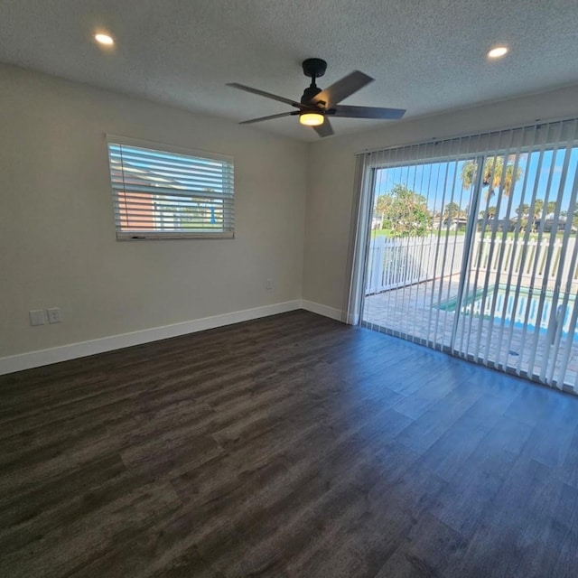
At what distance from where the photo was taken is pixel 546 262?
8.48 ft

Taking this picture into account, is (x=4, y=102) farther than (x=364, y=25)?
Yes

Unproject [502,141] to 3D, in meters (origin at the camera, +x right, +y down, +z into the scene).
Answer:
(1.92, -1.33, 2.73)

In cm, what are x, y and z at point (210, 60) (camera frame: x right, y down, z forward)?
(-57, -167, 222)

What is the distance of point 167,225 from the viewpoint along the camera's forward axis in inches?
133

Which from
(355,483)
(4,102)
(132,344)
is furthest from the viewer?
(132,344)

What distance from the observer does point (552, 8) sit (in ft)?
5.19

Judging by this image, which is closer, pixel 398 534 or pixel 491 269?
pixel 398 534

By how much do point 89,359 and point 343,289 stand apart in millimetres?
3109

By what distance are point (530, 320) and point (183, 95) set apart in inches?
150

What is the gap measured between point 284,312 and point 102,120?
3.18 metres

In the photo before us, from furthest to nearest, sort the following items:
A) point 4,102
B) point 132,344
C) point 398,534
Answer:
point 132,344
point 4,102
point 398,534

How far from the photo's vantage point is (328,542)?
1361mm

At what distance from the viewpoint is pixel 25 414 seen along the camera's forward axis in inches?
85.5

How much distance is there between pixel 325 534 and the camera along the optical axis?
1.40 m

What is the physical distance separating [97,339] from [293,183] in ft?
10.5

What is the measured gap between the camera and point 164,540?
4.41 ft

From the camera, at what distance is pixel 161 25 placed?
1.84m

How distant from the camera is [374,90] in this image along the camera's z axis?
8.63ft

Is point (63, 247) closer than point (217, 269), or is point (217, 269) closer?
point (63, 247)

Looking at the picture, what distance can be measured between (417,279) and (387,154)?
1505mm

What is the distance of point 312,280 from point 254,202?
1.48 m

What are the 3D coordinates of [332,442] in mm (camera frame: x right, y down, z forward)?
(285, 1001, 1972)
